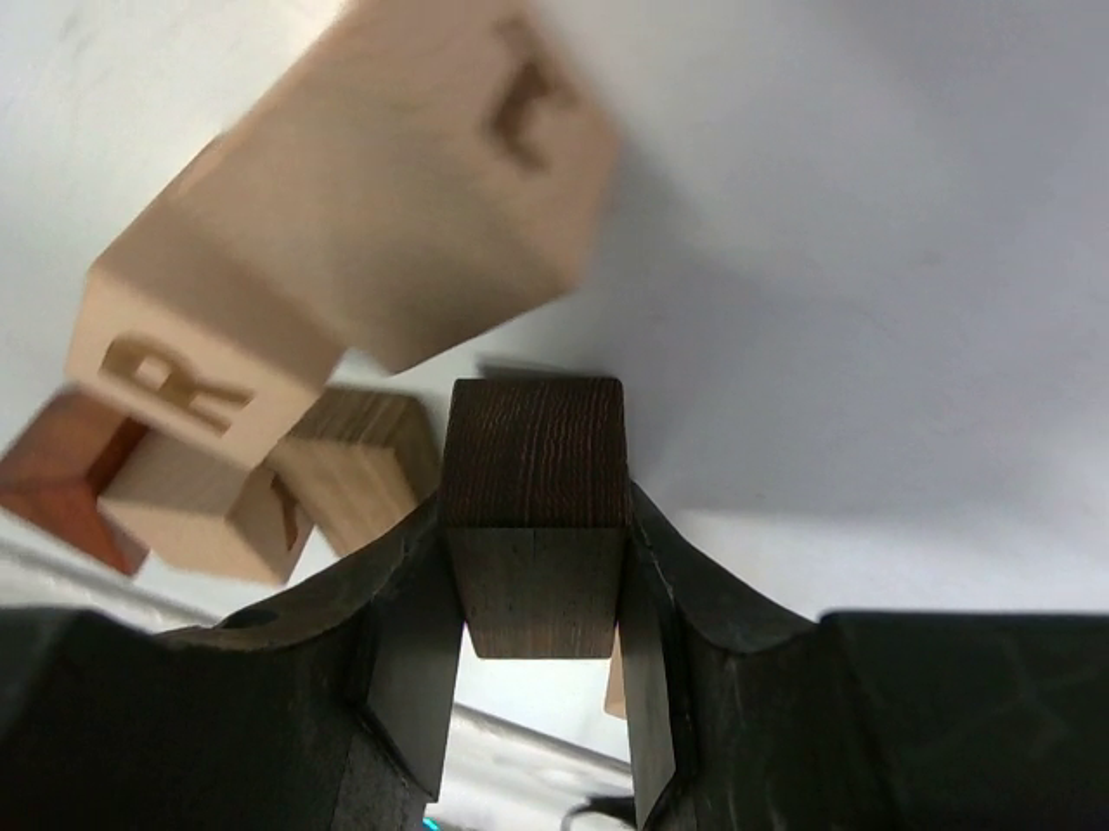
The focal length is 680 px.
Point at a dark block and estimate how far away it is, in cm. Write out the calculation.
Pixel: (538, 492)
Opposite edges: (441, 517), (629, 517)
Span in pixels = 629 − 441 = 188 px
Actual span ≈ 2.9 cm
Depth = focal length × actual span ÷ span in pixels = 680 × 2.9 ÷ 188 = 10.5 cm
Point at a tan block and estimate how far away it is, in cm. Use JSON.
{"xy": [214, 518], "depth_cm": 13.0}
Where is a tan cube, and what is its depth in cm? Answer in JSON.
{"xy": [186, 341], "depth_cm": 8.6}
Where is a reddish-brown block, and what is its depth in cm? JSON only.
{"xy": [71, 450], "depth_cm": 13.6}
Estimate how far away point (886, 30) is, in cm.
6.9
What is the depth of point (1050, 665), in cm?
3.2
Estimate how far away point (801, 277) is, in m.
0.10
